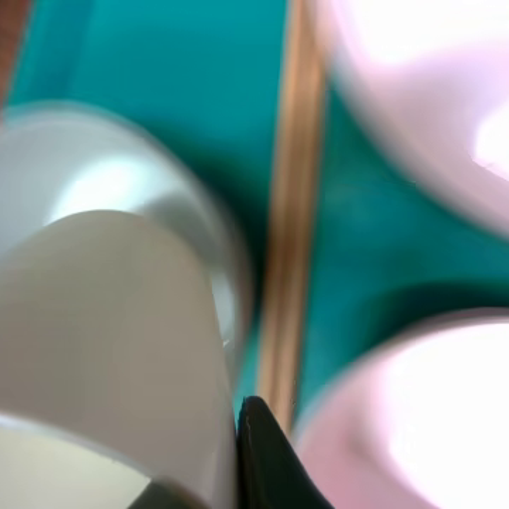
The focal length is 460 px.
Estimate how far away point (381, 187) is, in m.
0.148
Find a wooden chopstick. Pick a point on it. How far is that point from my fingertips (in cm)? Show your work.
Where the fingertips would meet: at (229, 421), depth ≈ 9.5 cm
Wooden chopstick: at (301, 89), depth ≈ 14.7 cm
Forward = object depth − fingertip depth = 14.7 − 9.5 = 5.2 cm
Right of the fingertips ≈ 2.3 cm
Down from the fingertips ≈ -8.7 cm
Straight-line distance = √(forward² + right² + down²) = √(5.2² + 2.3² + (-8.7)²) = 10.4 cm
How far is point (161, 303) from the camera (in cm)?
9.4
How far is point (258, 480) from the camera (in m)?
0.061
